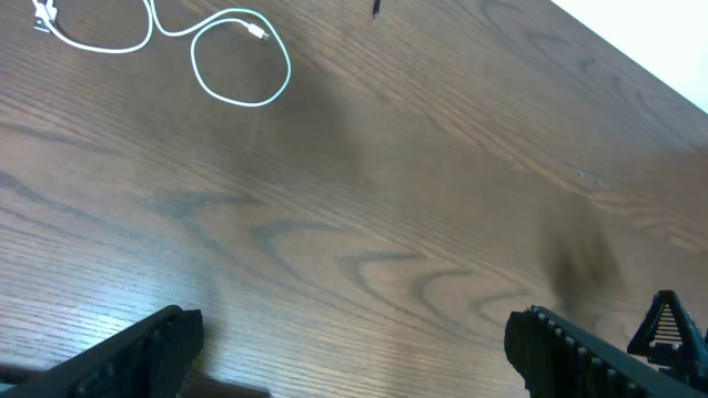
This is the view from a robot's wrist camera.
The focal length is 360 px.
Can you tell me which is farther away, pixel (683, 215) or pixel (349, 365)?
(A) pixel (349, 365)
(B) pixel (683, 215)
(B)
how far away is pixel (686, 289) from the camera in this shot
(A) 67.8 cm
(B) 38.5 cm
(A)
Is it pixel (221, 249) or pixel (300, 57) that's farther from the camera?
(A) pixel (221, 249)
(B) pixel (300, 57)
(B)
What's the distance to pixel (258, 333) from the camera position?
(A) 37.8 cm
(B) 20.1 cm
(C) 71.4 cm
(A)
